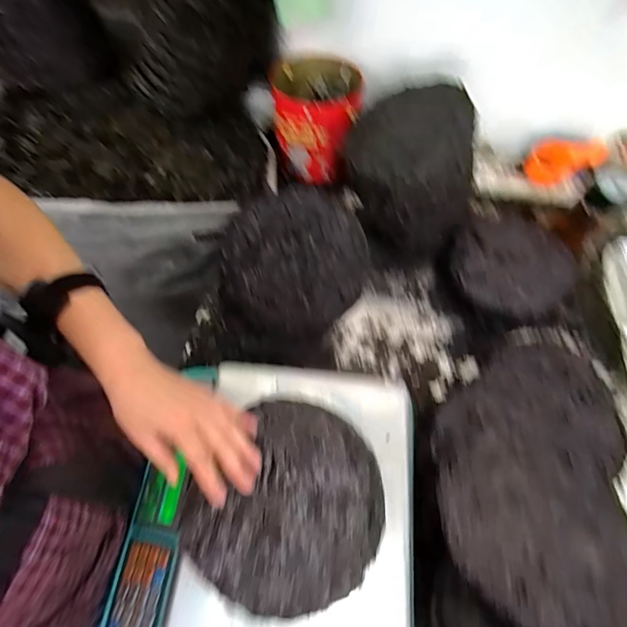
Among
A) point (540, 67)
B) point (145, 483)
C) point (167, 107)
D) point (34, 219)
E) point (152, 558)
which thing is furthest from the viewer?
point (540, 67)

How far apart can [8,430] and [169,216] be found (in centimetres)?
41.9

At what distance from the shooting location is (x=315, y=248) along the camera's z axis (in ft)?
1.793

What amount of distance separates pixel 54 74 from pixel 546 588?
3.327 ft

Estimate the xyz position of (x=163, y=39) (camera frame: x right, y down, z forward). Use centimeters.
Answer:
(-24.5, -44.8, 62.4)

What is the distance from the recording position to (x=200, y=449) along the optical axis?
0.351 m

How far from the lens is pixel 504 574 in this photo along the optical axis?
1.237 ft

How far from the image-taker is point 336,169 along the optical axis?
763mm

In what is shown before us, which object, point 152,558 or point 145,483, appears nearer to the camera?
point 152,558

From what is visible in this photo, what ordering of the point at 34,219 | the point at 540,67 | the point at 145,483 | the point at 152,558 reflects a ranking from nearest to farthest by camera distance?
the point at 34,219 → the point at 152,558 → the point at 145,483 → the point at 540,67

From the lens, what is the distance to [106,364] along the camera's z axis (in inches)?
13.82

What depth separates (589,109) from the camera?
95.7 cm

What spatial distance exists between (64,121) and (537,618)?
958mm

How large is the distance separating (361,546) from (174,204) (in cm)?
54.5

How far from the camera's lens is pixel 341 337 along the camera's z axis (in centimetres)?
67.4

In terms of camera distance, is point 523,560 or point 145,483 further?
point 145,483

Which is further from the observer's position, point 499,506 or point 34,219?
point 499,506

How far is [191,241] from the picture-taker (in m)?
0.636

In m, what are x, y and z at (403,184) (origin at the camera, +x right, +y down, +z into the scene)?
(0.137, -0.198, 0.584)

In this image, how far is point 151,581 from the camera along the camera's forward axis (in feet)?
1.312

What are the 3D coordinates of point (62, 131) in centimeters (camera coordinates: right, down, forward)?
(-44.4, -32.1, 67.5)

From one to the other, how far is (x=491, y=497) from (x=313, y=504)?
20.0 centimetres

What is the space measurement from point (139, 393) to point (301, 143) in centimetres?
58.9
